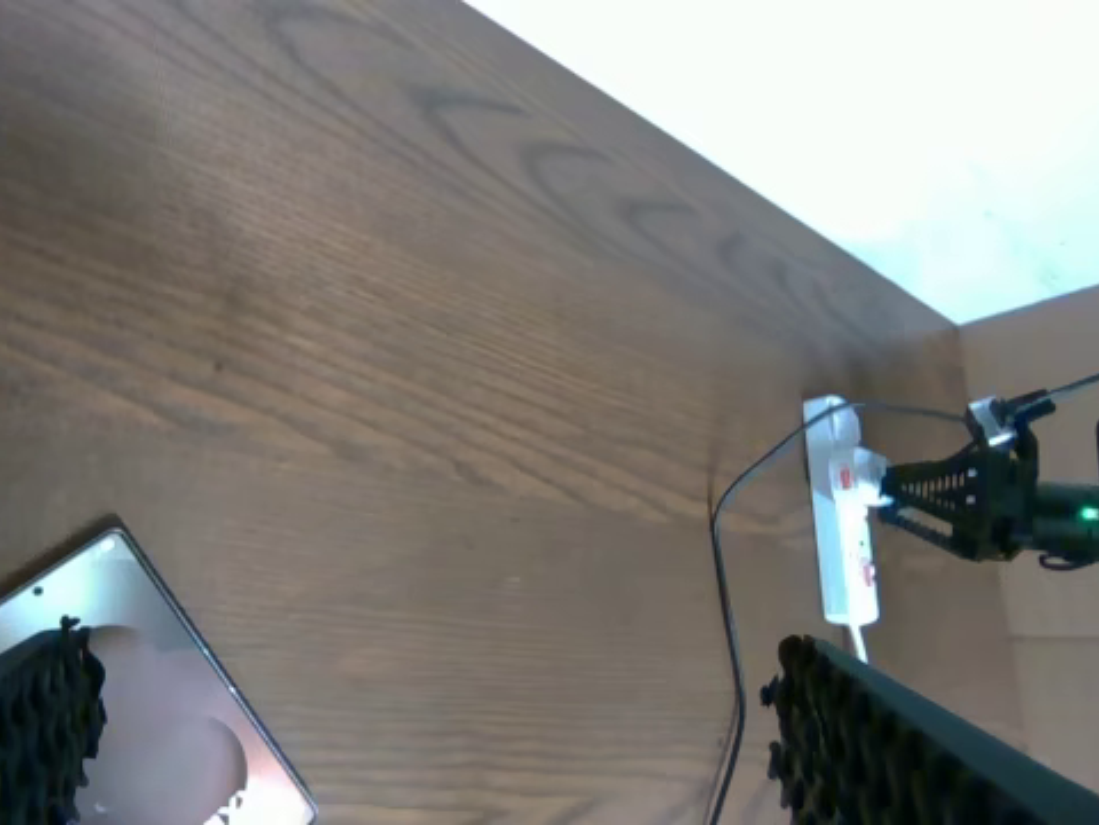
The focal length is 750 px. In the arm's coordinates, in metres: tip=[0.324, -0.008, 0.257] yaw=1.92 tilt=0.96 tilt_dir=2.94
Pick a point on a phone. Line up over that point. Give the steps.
Phone: at (188, 766)
Going straight down, the gripper lands at: (47, 654)
Error right in the image ≈ 0.061 m
Error up in the image ≈ -0.045 m
Image right, in the arm's axes = (cos(yaw), sin(yaw)) = (cos(1.92), sin(1.92)) = (-0.342, 0.940)
Image up, in the arm's axes = (-sin(yaw), cos(yaw)) = (-0.940, -0.342)
Move = error right × image right + error up × image up = 0.061 × (-0.342, 0.940) + (-0.045) × (-0.940, -0.342) = (0.021, 0.073) m
New position = tip + move = (0.324, -0.008) + (0.021, 0.073) = (0.345, 0.065) m
Distance to move = √(0.021² + 0.073²) = 0.076 m
Lined up to begin with (within 0.02 m)? 0.076 ≥ 0.02, so no
